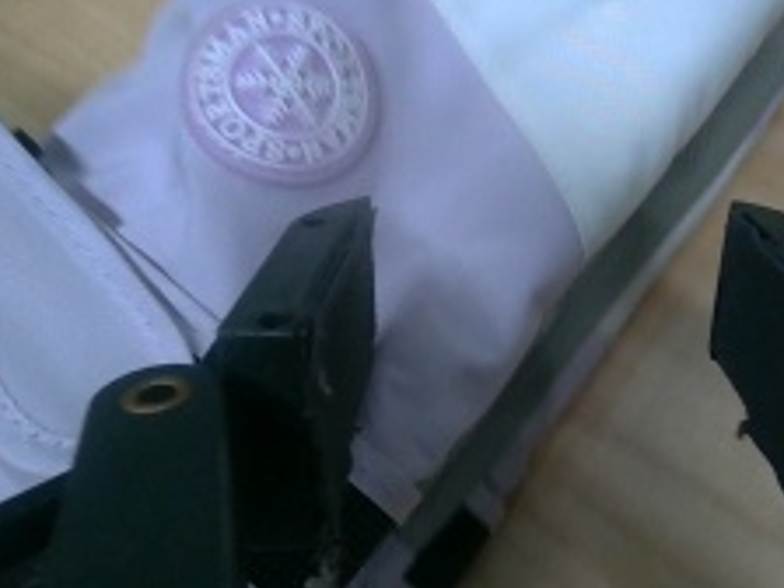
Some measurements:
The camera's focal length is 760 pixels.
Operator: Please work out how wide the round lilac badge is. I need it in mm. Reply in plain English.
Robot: From the image, the width of the round lilac badge is estimated at 28 millimeters.
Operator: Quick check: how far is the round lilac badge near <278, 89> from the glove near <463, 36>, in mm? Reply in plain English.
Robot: The real-world distance between the round lilac badge near <278, 89> and the glove near <463, 36> is approximately 33 millimeters.
